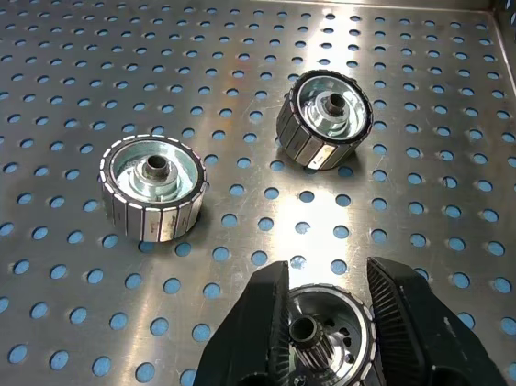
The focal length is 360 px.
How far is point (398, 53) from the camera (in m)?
0.212
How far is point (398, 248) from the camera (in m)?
0.149
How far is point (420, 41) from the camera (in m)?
0.218
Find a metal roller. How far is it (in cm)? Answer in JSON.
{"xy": [151, 174], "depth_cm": 13.1}
